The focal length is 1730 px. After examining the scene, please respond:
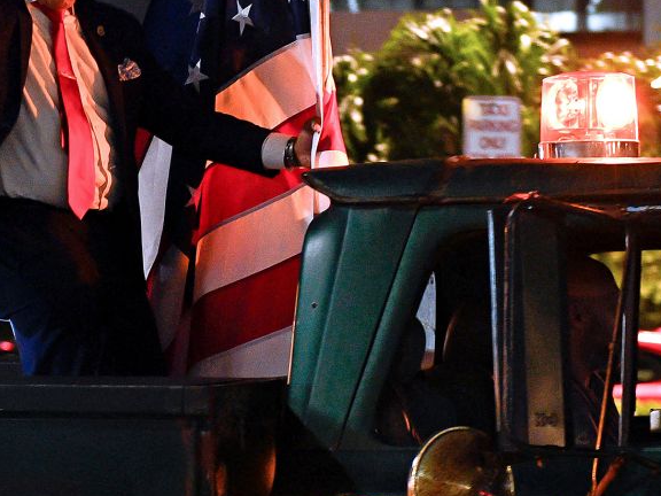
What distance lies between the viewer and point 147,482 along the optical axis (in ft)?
9.51

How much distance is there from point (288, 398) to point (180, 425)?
39cm

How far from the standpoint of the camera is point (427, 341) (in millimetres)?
3296

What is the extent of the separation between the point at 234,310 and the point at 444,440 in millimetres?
2141

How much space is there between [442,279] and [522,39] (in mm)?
28063

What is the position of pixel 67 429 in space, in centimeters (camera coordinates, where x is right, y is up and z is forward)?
(-45, -31, 293)

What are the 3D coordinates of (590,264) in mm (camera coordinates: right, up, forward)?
(544, -35, 3650)

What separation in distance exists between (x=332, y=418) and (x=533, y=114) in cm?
2668

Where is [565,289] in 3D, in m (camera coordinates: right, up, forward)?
(0.38, -0.07, 2.79)

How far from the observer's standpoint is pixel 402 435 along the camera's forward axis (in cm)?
319

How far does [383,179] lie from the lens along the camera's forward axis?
10.6 feet

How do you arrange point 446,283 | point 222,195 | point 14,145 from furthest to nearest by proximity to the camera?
1. point 222,195
2. point 14,145
3. point 446,283

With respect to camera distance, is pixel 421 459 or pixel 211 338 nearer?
pixel 421 459

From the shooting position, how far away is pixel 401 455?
3.13 metres

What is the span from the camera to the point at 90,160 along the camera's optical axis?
430cm

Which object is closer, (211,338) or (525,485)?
(525,485)

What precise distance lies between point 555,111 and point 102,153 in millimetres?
1148

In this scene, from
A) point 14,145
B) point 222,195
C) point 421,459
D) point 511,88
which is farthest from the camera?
point 511,88

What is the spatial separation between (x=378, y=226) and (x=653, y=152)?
1892cm

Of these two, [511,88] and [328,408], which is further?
[511,88]

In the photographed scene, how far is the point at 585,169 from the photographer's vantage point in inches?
126

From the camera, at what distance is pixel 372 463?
10.3 ft

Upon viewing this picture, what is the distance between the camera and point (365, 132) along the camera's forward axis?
30.3 m
